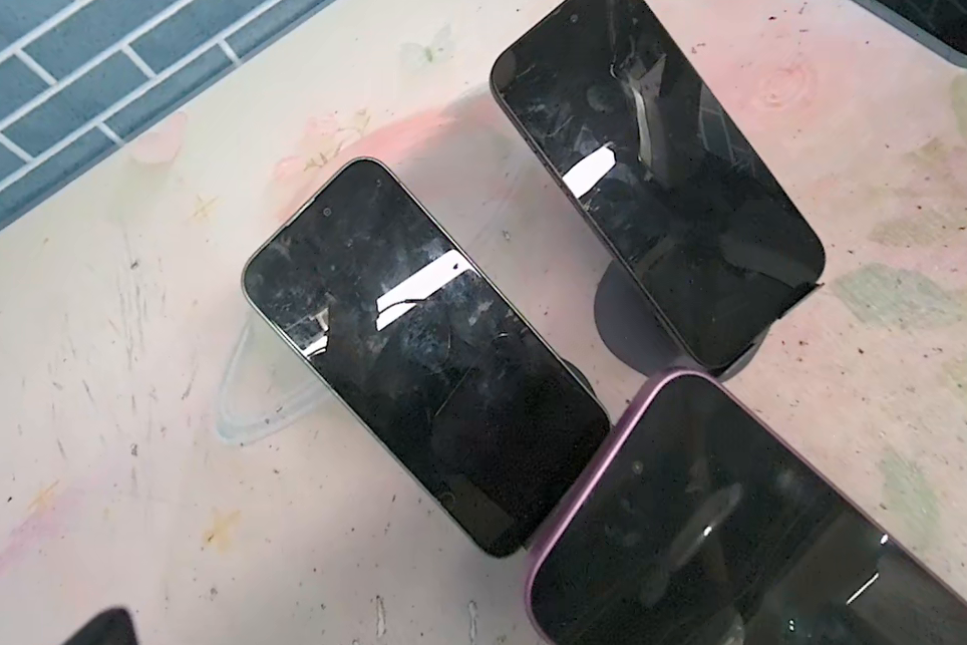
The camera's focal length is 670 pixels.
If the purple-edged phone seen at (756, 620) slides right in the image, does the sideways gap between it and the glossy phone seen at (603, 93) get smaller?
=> No.
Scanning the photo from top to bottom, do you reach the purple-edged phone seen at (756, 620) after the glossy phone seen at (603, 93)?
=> Yes.
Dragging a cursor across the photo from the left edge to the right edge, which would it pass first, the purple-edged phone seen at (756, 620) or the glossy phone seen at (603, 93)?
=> The glossy phone.
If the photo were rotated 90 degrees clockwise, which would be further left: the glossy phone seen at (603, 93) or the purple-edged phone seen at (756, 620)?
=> The purple-edged phone.
